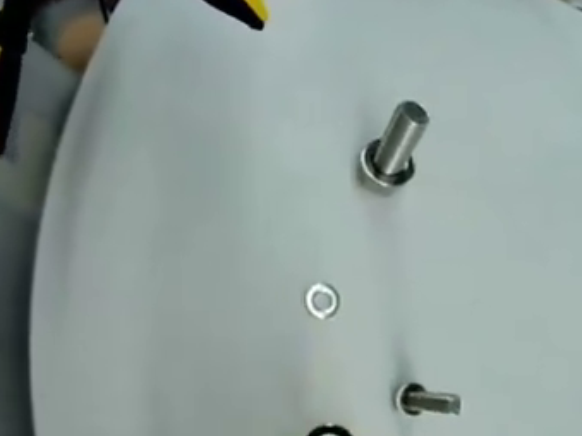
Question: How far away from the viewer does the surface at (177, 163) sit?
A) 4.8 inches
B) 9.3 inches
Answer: B) 9.3 inches

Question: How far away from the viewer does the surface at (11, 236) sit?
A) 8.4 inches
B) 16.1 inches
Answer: A) 8.4 inches

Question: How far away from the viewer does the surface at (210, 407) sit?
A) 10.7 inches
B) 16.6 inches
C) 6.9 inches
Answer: C) 6.9 inches

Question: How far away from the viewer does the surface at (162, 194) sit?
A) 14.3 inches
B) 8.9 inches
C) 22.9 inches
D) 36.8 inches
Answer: B) 8.9 inches

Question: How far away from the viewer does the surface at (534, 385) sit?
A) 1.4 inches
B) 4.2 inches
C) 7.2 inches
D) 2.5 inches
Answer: C) 7.2 inches

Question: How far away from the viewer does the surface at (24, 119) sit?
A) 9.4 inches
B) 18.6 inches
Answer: A) 9.4 inches

